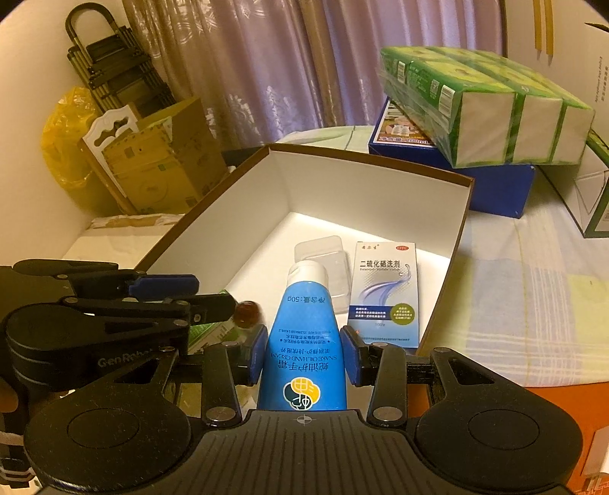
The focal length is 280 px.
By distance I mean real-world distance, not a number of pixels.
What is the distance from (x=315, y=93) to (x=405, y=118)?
1.075m

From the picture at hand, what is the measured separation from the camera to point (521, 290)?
10.19 inches

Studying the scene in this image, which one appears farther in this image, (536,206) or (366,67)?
(366,67)

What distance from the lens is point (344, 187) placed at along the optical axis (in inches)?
12.84

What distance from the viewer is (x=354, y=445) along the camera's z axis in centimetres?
4.8

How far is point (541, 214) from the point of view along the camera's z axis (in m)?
0.314

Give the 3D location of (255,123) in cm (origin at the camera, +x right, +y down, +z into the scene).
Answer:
(-27.9, -81.0, 149.9)

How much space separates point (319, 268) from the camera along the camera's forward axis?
0.171m

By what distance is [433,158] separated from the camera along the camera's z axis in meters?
0.314

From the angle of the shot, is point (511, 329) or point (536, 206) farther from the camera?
point (536, 206)

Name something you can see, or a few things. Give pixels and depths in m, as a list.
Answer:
- medicine carton (384, 293): 0.258 m
- blue hand-cream tube (302, 335): 0.129 m

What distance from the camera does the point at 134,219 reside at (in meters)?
1.083

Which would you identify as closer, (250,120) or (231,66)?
(231,66)

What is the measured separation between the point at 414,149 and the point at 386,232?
0.372ft

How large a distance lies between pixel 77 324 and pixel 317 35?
1338 mm

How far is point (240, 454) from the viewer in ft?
0.147

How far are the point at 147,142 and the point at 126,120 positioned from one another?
1.424 ft

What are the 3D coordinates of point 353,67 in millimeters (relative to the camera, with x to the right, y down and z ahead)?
(233, -908, 1083)
